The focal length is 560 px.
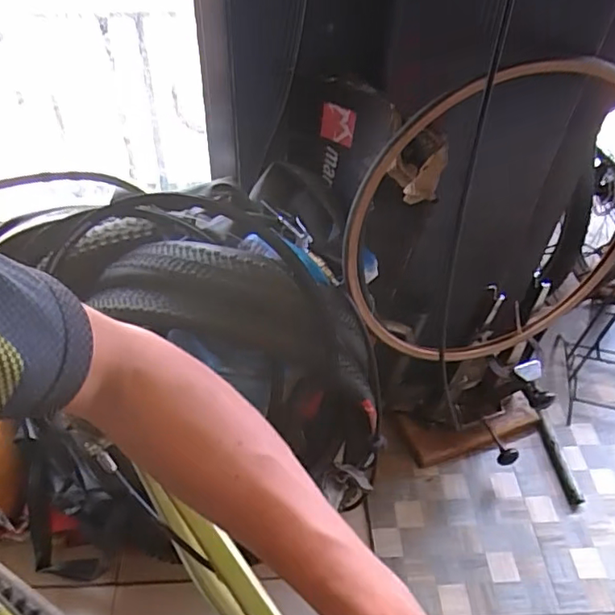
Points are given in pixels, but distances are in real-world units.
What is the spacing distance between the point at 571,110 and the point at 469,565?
3.271 ft

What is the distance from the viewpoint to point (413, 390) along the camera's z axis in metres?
1.56

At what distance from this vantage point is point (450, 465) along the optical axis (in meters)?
1.46

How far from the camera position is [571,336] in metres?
1.74

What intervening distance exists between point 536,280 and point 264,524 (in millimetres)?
1062

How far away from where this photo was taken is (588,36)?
3.296 ft

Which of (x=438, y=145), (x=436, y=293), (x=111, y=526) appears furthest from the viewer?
(x=436, y=293)

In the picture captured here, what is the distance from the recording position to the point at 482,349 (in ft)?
4.03

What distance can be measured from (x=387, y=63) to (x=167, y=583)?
1168 mm

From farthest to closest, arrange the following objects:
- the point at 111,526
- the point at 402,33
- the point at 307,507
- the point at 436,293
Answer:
the point at 436,293
the point at 111,526
the point at 402,33
the point at 307,507

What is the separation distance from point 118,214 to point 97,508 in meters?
0.56

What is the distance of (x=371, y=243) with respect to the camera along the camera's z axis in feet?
3.58

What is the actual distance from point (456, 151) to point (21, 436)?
100.6 centimetres

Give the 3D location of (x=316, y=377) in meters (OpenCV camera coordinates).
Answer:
(0.016, 0.132, 1.075)

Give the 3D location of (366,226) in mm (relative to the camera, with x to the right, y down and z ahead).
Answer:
(110, -153, 1056)

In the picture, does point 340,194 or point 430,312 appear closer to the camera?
point 340,194

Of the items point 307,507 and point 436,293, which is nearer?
point 307,507

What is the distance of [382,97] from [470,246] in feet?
1.61

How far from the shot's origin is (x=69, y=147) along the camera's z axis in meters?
1.25

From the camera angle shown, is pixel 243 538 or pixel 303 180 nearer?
pixel 243 538

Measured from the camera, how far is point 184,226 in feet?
3.31

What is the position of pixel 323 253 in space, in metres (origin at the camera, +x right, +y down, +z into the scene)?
(0.031, -0.105, 1.077)

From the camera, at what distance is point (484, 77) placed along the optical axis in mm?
869
